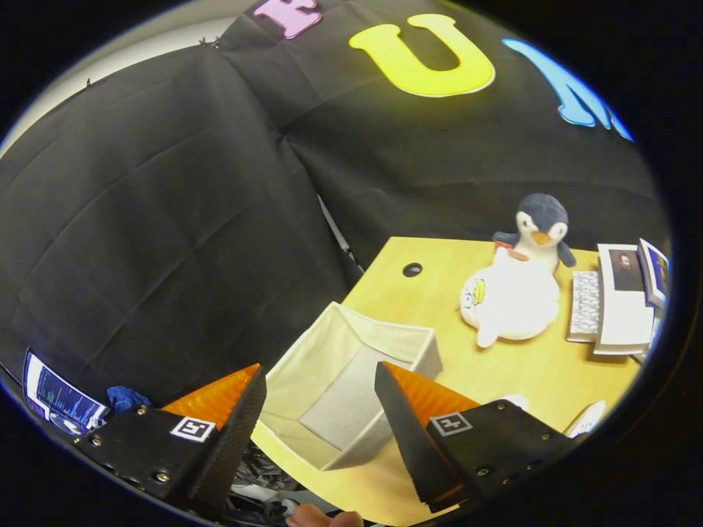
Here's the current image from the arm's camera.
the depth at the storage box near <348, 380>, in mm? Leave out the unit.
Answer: 432
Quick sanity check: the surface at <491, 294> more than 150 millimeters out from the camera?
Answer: yes
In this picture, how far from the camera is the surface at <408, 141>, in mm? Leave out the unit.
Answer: 568
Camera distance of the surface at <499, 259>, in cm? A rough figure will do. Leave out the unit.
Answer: 40
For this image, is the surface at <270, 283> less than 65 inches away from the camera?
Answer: yes
